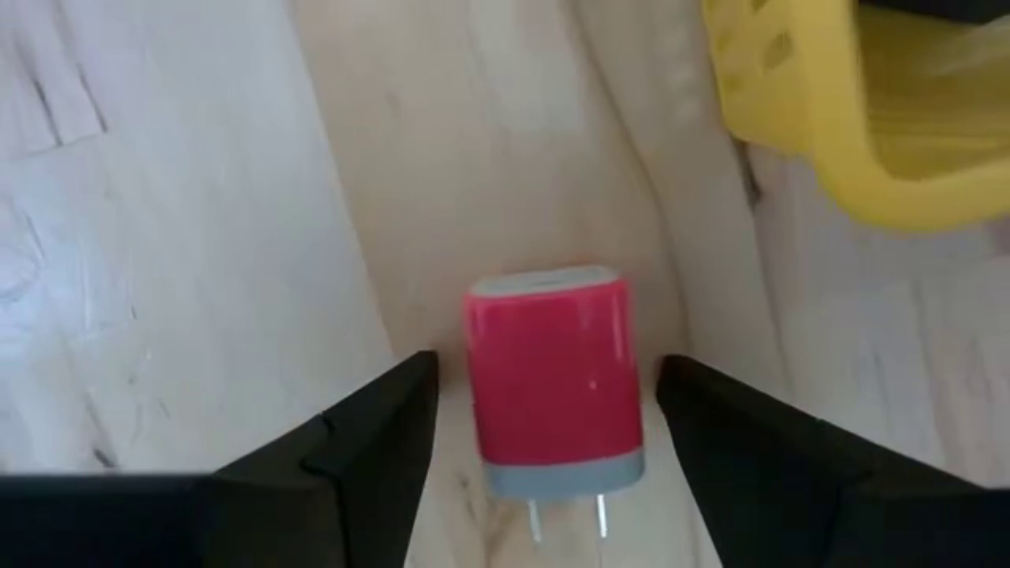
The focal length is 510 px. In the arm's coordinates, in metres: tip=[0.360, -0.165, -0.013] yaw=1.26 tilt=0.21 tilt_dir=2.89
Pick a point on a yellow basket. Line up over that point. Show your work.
Yellow basket: pixel (837, 97)
Spot straight below the gripper: (556, 373)
Error right in the image: about 0.023 m
Error up in the image: about 0.045 m
Image right, in the arm's axes = (cos(yaw), sin(yaw)) = (cos(1.26), sin(1.26)) = (0.306, 0.952)
Image up, in the arm's axes = (-sin(yaw), cos(yaw)) = (-0.952, 0.306)
Move = error right * image right + error up * image up = 0.023 * (0.306, 0.952) + 0.045 * (-0.952, 0.306) = (-0.036, 0.036) m
New position = tip + move = (0.360, -0.165) + (-0.036, 0.036) = (0.324, -0.129) m
Distance to move = sqrt((-0.036)^2 + 0.036^2) = 0.051 m
Lined up to begin with (within 0.02 m)? 0.051 >= 0.02, so no
